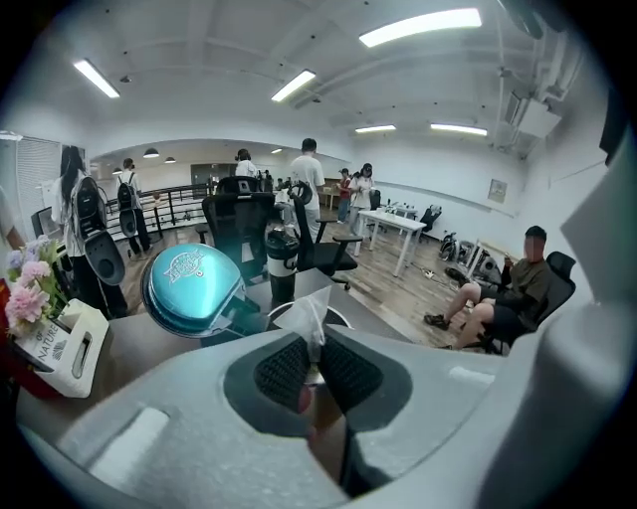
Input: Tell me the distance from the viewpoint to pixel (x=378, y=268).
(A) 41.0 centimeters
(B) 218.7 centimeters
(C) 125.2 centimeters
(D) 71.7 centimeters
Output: (B)
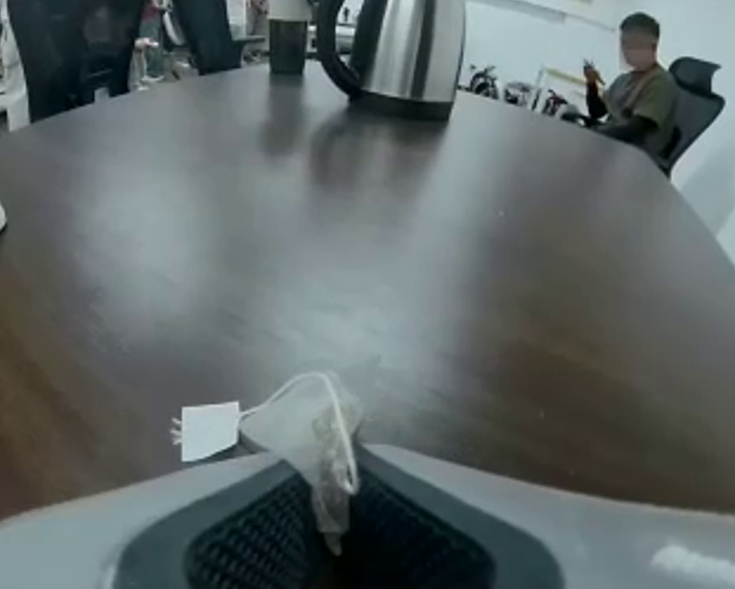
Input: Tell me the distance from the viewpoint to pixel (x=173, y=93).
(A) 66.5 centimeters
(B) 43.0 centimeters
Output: (B)
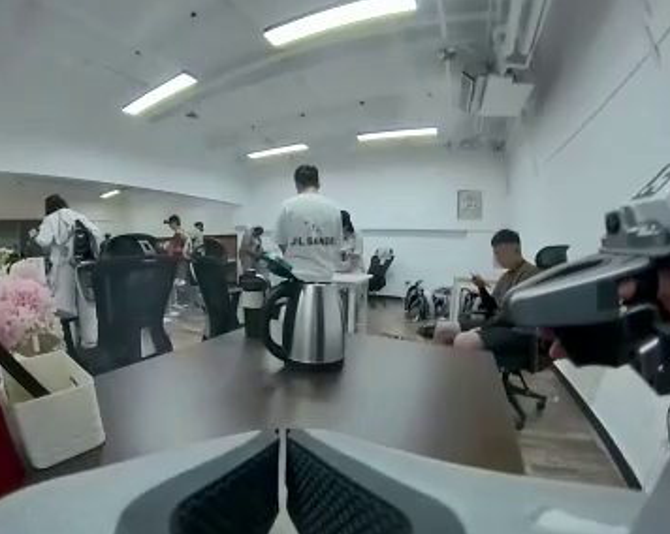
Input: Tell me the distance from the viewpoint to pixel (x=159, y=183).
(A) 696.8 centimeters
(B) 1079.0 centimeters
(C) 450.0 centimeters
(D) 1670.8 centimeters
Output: (C)
